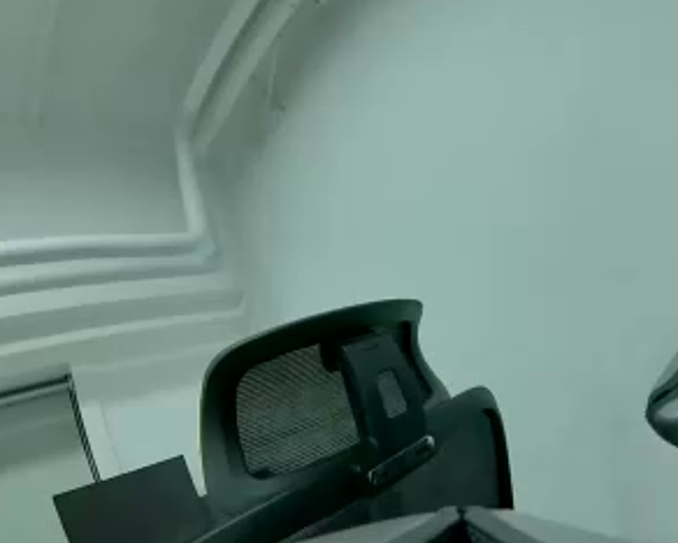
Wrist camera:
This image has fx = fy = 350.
How far off is the spot at column 662, row 416 from whoever took this picture? Use cm. Number only.

8.8

Give the depth of the spot at column 261, row 481 relative to the camera. Use cm. Number only.

31.0

Which is closer to the camera if you compare the spot at column 242, row 397 and the spot at column 460, row 465?

spot at column 242, row 397

please estimate depth for the spot at column 293, row 530
Use cm. Number only.

28.0

What's the z-distance of the chair at column 335, row 416 from the camera? Use cm. Number only.

35.1

From where this photo was taken, how far away is the spot at column 244, row 370? Use cm. Number only.

33.6

